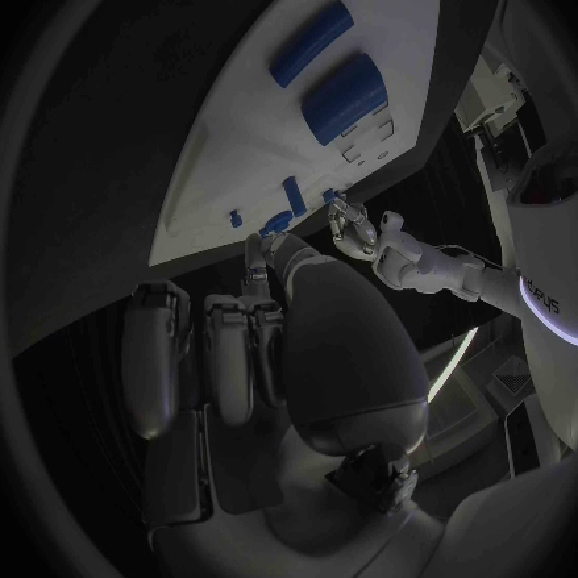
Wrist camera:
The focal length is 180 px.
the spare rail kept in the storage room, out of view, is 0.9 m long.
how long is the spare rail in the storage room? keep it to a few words 0.9 m
Estimate depth: the cylinder at column 341, row 95. Use centimeters. Tell me briefly. Roughly 8.6cm.
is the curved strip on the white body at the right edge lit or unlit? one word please lit
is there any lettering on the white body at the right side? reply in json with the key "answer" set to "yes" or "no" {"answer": "yes"}
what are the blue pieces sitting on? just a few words a flat white surface
